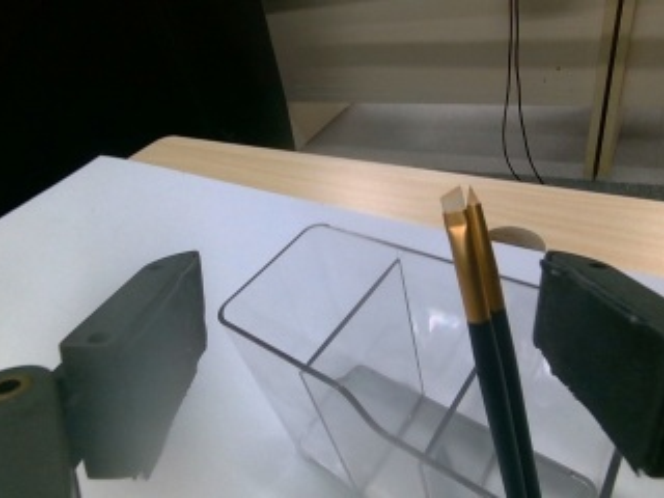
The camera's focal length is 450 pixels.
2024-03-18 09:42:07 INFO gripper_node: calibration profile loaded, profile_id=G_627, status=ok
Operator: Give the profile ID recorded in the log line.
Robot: G_627
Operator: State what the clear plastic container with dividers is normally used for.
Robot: Holding and sorting small items
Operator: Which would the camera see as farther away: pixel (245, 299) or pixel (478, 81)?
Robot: pixel (478, 81)
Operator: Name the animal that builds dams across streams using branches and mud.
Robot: The beaver
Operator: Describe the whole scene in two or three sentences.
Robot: A clear plastic container with inner dividers stands on a white surface, and two slim brushes with dark handles and gold-coloured metal parts stand upright at its right side. Dark gripper fingers reach in from the left and right edges. Behind them are a light wood-toned table edge, pale panels and a couple of thin black cables.
